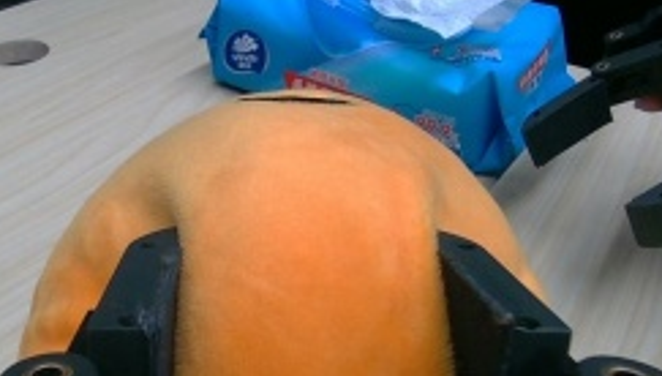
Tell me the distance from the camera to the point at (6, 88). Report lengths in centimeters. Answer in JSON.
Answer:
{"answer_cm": 38}
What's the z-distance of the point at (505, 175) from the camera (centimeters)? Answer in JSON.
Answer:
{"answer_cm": 35}
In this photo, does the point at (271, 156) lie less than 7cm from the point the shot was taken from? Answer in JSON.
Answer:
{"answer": false}
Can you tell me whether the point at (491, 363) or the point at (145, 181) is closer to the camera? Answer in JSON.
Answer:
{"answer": "point at (491, 363)"}
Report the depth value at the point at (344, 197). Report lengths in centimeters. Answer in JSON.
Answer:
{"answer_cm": 9}
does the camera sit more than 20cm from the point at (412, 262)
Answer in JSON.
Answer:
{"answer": false}
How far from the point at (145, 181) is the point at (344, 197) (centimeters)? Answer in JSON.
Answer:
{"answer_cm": 4}
